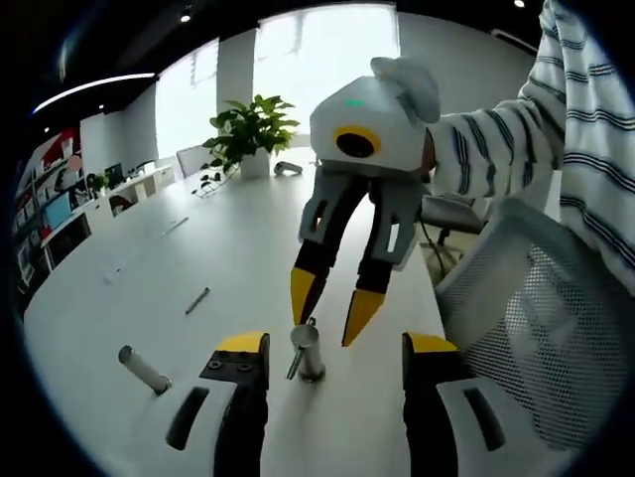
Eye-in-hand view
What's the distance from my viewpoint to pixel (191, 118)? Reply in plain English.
Pixel (191, 118) sits 2335mm from the camera.

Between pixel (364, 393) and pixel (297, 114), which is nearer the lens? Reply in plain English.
Looking at pixel (297, 114) and pixel (364, 393), the camera sits closer to pixel (364, 393).

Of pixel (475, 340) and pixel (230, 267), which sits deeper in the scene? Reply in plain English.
Between pixel (475, 340) and pixel (230, 267), the greater distance from the camera belongs to pixel (230, 267).

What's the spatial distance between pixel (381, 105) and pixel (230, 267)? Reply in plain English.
The segment joining pixel (381, 105) and pixel (230, 267) has a length of 298mm.

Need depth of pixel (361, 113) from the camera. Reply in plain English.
The distance between the lens and pixel (361, 113) is 97mm.

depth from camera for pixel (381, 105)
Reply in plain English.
The photo places pixel (381, 105) at a depth of 94mm.

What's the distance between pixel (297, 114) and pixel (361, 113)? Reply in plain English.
As the crow flies, pixel (297, 114) to pixel (361, 113) is 2529mm.

